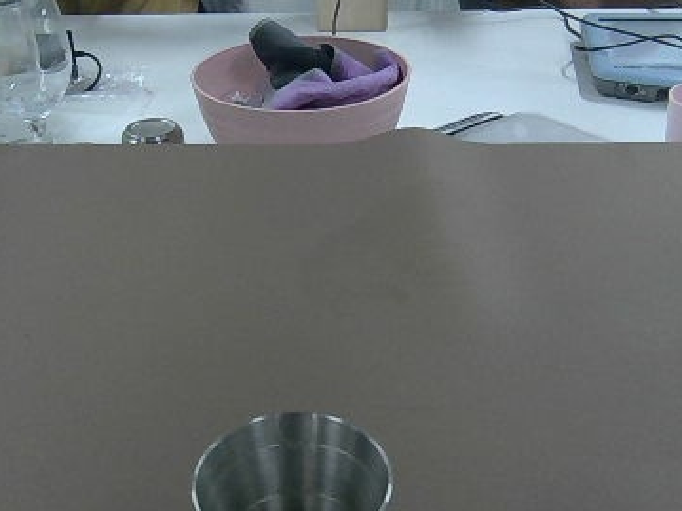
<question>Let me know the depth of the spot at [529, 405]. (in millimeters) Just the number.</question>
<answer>399</answer>
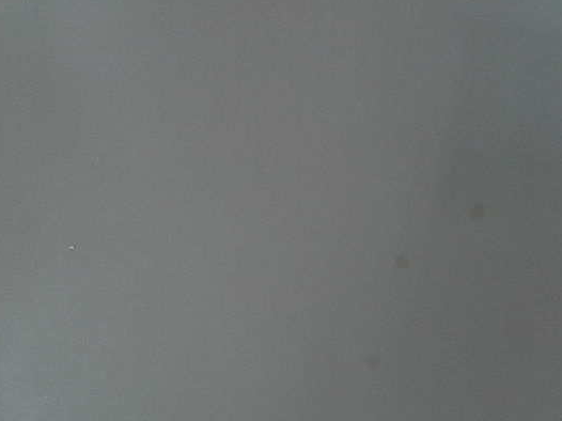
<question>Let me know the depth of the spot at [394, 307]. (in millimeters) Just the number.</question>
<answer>364</answer>
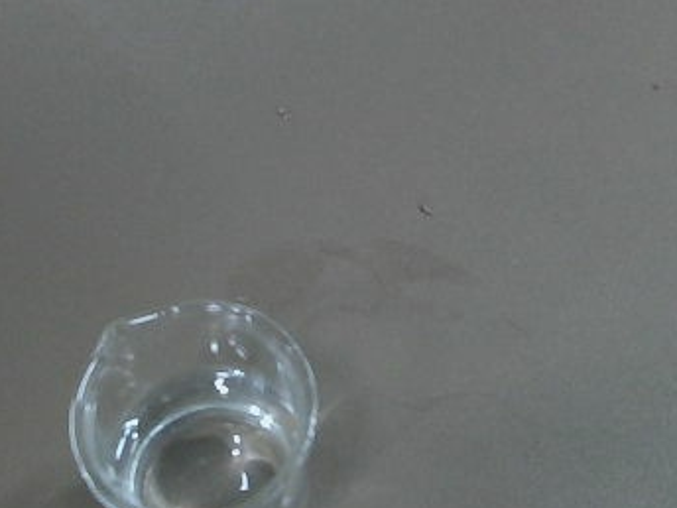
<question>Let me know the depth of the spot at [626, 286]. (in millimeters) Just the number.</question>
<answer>271</answer>
